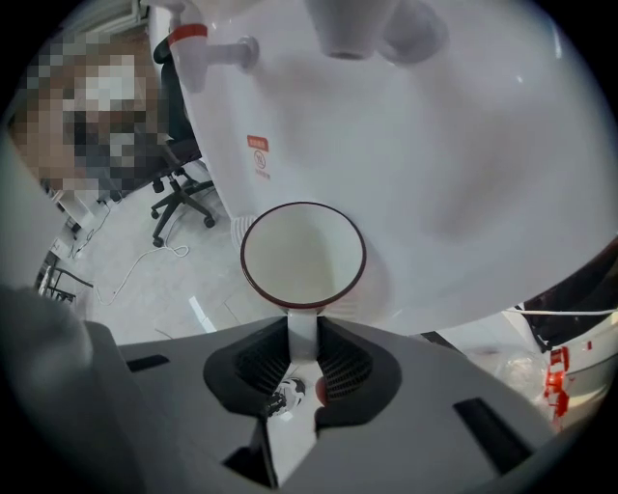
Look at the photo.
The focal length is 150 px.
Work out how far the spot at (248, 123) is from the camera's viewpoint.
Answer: 103 mm.
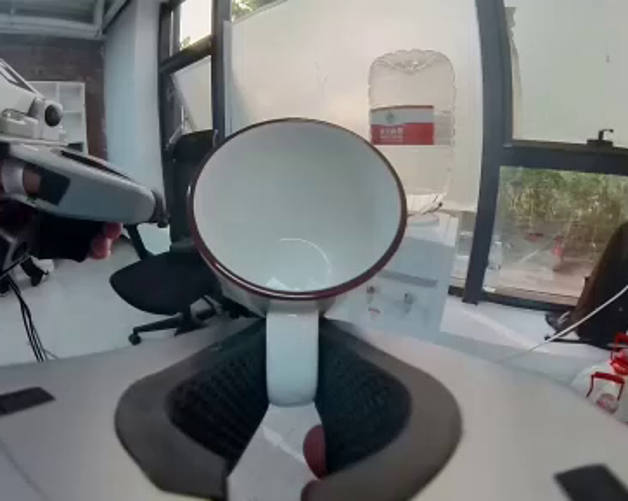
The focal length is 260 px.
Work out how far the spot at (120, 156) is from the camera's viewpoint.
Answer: 2368 mm.
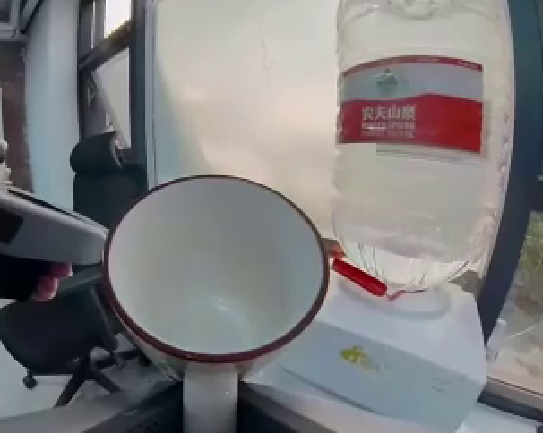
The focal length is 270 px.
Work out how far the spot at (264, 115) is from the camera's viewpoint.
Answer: 1106 mm.
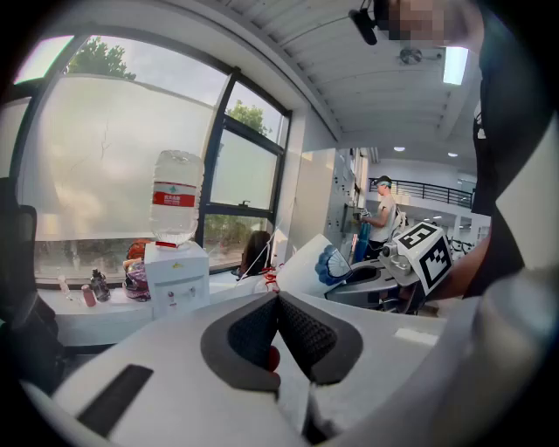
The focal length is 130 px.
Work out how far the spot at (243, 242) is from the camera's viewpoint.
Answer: 1611 mm.
